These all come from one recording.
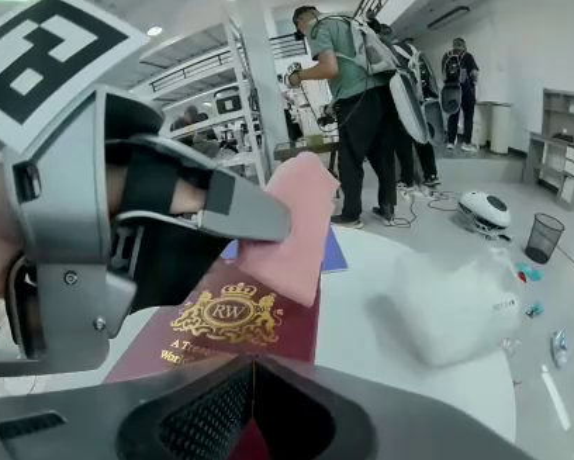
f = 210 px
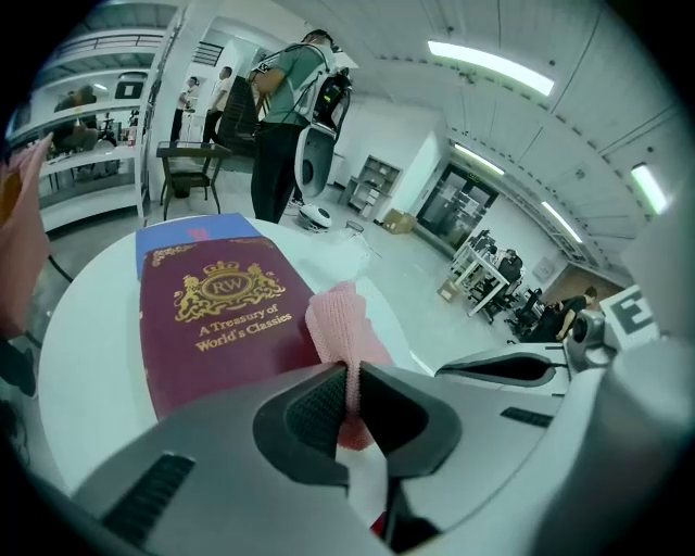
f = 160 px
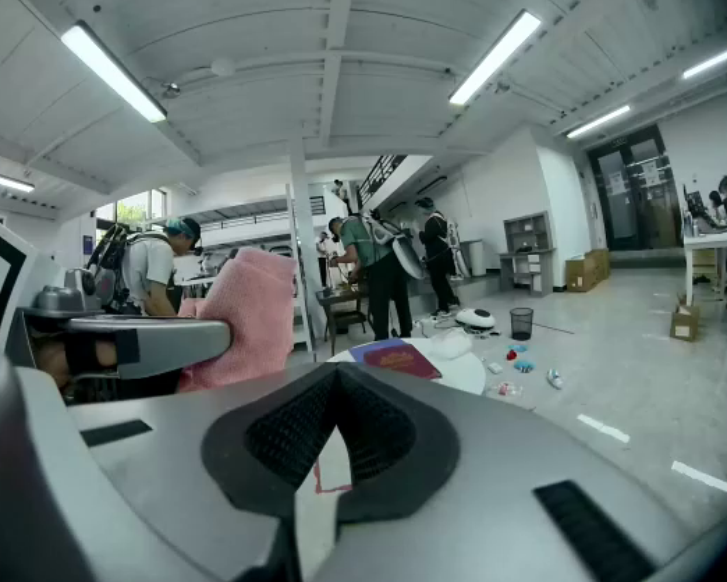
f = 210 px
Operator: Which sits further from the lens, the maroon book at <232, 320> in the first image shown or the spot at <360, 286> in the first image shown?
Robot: the spot at <360, 286> in the first image shown
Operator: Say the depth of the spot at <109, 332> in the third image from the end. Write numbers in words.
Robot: eight centimetres
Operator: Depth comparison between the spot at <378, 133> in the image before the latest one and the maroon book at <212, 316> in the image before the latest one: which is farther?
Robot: the spot at <378, 133> in the image before the latest one
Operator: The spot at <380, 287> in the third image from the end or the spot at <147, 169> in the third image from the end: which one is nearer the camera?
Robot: the spot at <147, 169> in the third image from the end
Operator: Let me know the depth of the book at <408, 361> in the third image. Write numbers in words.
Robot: fifty-eight centimetres
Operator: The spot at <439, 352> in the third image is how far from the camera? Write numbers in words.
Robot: sixty-six centimetres
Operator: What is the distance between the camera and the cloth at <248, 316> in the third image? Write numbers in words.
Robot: fourteen centimetres
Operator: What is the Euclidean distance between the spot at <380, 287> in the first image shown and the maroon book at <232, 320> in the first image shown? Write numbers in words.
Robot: seventeen centimetres
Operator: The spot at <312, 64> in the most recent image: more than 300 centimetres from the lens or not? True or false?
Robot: false
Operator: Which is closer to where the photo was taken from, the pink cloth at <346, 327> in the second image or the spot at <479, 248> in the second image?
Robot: the pink cloth at <346, 327> in the second image
